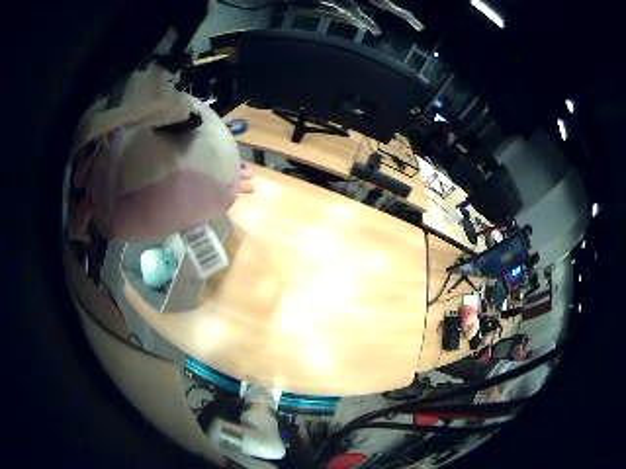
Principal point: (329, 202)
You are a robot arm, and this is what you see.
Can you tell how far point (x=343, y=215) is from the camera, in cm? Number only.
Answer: 59.9
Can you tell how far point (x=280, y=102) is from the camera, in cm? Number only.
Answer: 55.5
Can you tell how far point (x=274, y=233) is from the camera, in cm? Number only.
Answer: 49.0
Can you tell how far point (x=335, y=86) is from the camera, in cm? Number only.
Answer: 47.2
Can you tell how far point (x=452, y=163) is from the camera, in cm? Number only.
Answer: 144.6
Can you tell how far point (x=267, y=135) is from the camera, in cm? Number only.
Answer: 61.4
